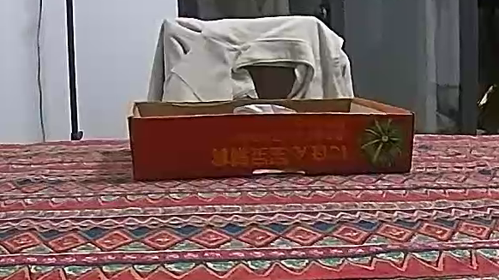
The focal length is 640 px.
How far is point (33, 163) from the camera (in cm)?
84.3
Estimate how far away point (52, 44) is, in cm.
209.5
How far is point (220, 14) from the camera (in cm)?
240.3
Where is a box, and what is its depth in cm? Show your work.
Position in the image: (339, 134)
Opposite edges: (131, 141), (413, 133)
Apparent size = √((413 − 131)² + (141 − 133)²) = 282 px
Real size ≈ 32.4 cm
Depth = focal length × real size / apparent size = 640 × 32.4 / 282 = 73.5 cm
